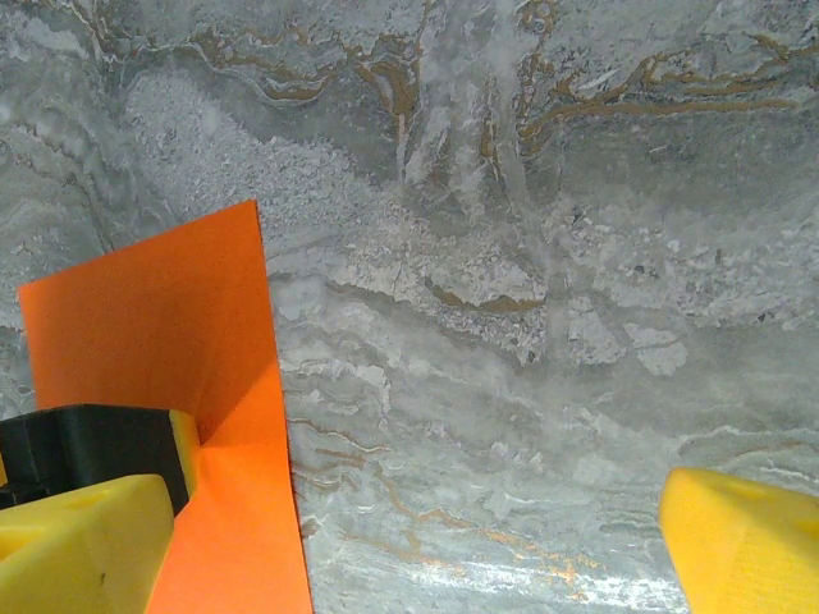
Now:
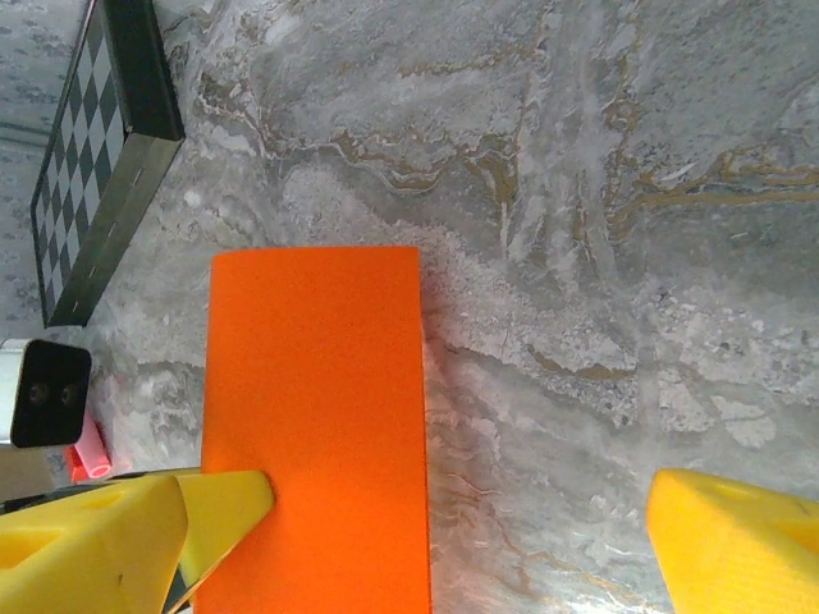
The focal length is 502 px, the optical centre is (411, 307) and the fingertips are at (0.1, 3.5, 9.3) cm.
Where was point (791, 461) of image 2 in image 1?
[700, 386]
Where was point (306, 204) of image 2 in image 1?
[156, 118]
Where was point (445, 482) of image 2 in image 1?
[325, 443]
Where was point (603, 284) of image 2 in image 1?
[512, 206]
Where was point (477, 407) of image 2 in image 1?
[364, 353]
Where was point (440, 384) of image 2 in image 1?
[320, 329]
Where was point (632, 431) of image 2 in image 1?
[539, 368]
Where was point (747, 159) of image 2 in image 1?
[670, 66]
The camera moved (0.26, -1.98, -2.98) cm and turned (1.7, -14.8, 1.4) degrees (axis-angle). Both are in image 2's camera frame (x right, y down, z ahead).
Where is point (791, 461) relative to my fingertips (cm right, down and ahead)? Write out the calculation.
Same point in image 1: (700, 386)
Lens distortion: small
With the camera's turn undone = (700, 386) rotated by (-1.7, 14.8, -1.4) degrees = (914, 410)
Parallax in x = 914 - 791 = 123 px
Pixels from centre = 914 - 411 = 503 px
Depth = (focal length · move right - pixels from centre · move ahead) / parallax = (502 · 0.26 - 503 · (-2.98)) / 123 = (130.52 - (-1498.94)) / 123 = 1629.46 / 123 = 13.2 cm
Right of the camera = (x - centre x) · depth / focal length = (791 - 411) · 13.2 / 502 = 10.0 cm
Down from the camera = (y - centre y) · depth / focal length = (461 - 307) · 13.2 / 502 = 4.0 cm
Offset = (right, down, depth) - fingertips = (10.0, 4.0, 13.2) - (0.1, 3.5, 9.3) = (9.9, 0.5, 3.9) cm
Between the fingers? no
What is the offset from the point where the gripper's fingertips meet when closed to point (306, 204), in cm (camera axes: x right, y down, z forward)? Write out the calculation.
Same point in image 1: (156, 118)
Lens distortion: small
With the camera's turn undone = (156, 118) rotated by (-1.7, 14.8, -1.4) degrees = (301, 155)
Parallax in y = 155 - 204 = -49 px
Pixels from centre = 155 - 307 = -152 px
Depth = (focal length · move down - pixels from centre · move ahead) / parallax = (502 · (-1.98) - (-152) · (-2.98)) / (-49) = (-993.96 - 452.96) / (-49) = -1446.92 / (-49) = 29.5 cm
Right of the camera = (x - centre x) · depth / focal length = (306 - 411) · 29.5 / 502 = -6.2 cm
Down from the camera = (y - centre y) · depth / focal length = (204 - 307) · 29.5 / 502 = -6.1 cm
Offset = (right, down, depth) - fingertips = (-6.2, -6.1, 29.5) - (0.1, 3.5, 9.3) = (-6.3, -9.6, 20.2) cm
Between the fingers? no
